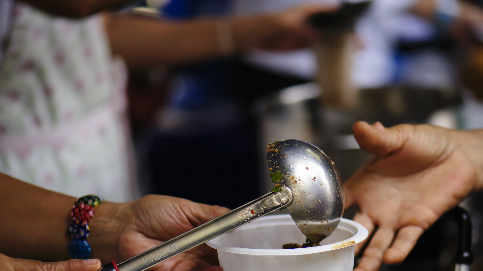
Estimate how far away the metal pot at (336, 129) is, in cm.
192.3
